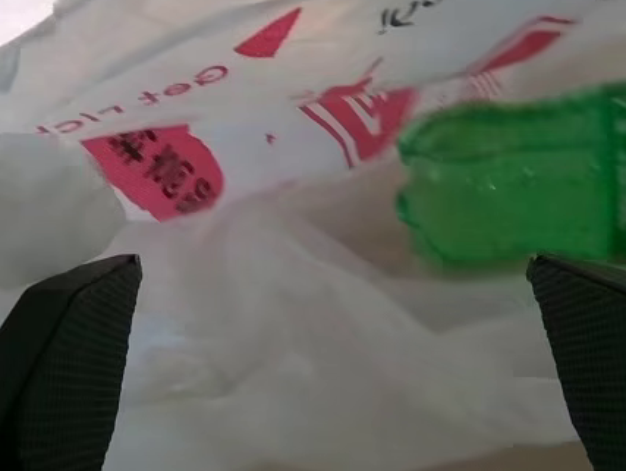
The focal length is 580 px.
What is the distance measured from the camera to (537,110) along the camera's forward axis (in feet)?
0.702

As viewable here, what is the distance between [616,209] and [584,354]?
129mm

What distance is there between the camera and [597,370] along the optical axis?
0.085 m

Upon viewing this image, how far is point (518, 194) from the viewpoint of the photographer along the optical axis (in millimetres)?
213

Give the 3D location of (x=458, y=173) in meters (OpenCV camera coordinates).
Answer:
(0.054, -0.023, 0.220)

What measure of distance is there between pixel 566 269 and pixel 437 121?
14.4cm

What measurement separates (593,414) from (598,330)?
13 mm

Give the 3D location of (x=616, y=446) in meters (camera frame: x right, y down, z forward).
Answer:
(0.042, 0.029, 0.081)

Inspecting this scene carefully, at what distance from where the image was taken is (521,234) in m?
0.216

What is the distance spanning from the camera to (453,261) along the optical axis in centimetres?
23.0

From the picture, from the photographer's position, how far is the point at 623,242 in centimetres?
20.3

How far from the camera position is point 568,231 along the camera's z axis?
0.209m

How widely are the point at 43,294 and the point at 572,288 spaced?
7.8cm

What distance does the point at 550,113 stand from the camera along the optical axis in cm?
21.1

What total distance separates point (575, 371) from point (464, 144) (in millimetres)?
140

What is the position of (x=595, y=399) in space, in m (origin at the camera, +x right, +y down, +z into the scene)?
(0.041, 0.024, 0.086)

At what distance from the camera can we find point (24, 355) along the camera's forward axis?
0.063 metres

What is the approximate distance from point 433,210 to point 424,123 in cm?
3.5
